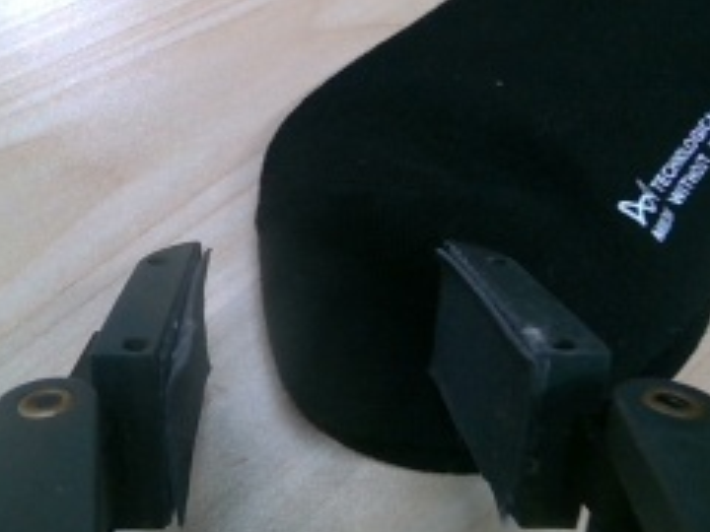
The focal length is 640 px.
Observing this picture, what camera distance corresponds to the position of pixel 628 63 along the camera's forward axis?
0.509ft

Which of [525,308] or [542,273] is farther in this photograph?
[542,273]

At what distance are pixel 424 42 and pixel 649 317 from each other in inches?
3.15

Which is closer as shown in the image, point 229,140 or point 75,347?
point 75,347

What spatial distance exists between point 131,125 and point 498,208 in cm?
7.9

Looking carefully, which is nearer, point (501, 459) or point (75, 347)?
point (501, 459)

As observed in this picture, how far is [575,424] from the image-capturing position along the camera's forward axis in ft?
0.246

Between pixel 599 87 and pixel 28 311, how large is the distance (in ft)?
0.418

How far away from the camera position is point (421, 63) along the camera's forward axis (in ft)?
0.478

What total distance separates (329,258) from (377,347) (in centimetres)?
1.6

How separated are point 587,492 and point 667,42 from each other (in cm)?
12.7

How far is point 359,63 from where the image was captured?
0.494 ft

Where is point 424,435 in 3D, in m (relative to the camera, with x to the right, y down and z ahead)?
(0.010, 0.025, 0.098)

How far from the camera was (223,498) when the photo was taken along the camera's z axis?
104 millimetres

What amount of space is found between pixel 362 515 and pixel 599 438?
48 mm

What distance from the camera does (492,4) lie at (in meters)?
0.167

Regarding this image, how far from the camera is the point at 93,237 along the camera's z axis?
12.2 cm

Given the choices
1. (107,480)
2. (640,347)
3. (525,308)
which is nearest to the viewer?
(107,480)

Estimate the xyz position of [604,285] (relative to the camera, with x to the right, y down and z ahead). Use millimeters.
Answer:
(40, 3, 112)

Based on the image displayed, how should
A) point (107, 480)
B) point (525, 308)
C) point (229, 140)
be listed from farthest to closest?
point (229, 140) → point (525, 308) → point (107, 480)

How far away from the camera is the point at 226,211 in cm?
13.0

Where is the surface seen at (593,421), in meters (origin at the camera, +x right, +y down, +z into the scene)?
(0.025, 0.017, 0.075)

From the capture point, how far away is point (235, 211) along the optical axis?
0.129 metres
